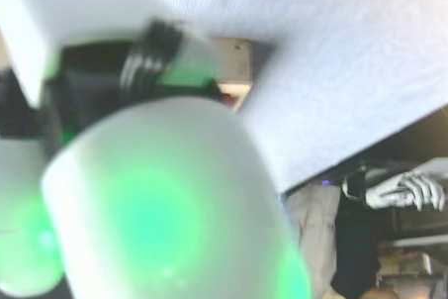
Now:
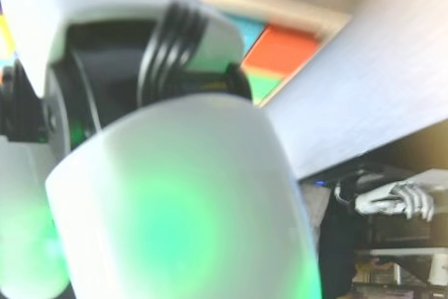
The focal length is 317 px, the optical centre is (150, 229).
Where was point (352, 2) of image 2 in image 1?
[263, 59]
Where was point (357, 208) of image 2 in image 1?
[368, 202]
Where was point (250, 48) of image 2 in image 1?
hidden
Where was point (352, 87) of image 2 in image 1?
[296, 116]
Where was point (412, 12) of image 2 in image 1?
[321, 57]
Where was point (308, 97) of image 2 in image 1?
[259, 128]
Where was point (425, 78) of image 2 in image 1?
[361, 101]
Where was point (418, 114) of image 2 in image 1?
[371, 128]
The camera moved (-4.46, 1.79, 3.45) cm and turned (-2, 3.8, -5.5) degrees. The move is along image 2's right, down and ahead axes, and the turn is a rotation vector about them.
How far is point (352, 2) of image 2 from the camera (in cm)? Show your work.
Match in image 1: (263, 59)
Lens distortion: too large to triangulate
Depth ≈ 17.2 cm
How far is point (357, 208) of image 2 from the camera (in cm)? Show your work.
Match in image 1: (368, 202)
Lens distortion: too large to triangulate
Depth ≈ 126.8 cm
